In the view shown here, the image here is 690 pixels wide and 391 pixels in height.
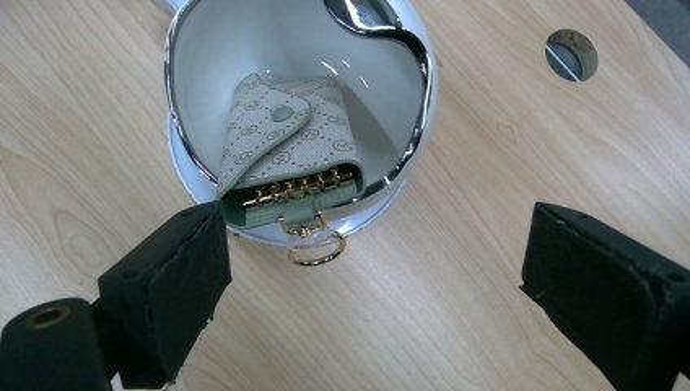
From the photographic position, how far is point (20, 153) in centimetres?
22.5

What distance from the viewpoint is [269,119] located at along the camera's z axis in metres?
0.168

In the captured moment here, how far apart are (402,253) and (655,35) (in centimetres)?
31.2

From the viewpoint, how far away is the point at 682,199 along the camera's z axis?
0.290 metres

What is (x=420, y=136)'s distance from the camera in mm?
155

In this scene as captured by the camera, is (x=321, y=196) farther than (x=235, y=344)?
No

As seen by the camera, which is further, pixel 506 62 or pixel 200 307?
pixel 506 62

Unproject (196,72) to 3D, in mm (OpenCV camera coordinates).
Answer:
(-76, -63, 182)

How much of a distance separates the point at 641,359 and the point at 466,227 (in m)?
0.201

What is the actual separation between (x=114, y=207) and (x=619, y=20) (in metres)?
0.439

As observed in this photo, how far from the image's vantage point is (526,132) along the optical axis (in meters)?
0.281

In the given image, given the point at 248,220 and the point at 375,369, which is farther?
the point at 375,369

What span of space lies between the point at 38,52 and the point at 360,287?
0.885 feet

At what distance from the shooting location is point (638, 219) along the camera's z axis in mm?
281

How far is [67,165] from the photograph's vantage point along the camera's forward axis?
0.228 meters

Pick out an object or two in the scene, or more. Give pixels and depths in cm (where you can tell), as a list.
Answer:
- gold ring [314, 250]
- beige patterned key case [285, 153]: 15.3 cm
- white bowl [243, 49]: 20.1 cm

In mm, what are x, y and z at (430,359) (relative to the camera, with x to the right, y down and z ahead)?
(58, 111, 238)

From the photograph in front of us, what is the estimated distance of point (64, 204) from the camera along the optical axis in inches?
8.79
